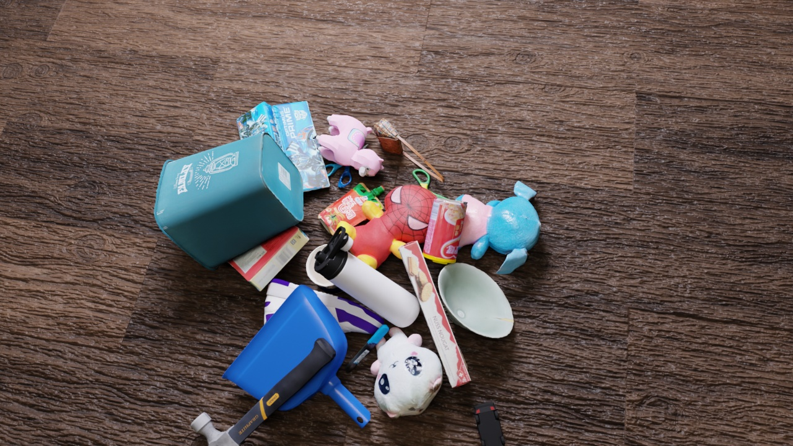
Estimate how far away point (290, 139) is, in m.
1.244
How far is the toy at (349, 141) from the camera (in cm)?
125.0
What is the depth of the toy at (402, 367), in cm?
106.2
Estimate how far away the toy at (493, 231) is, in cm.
115.5
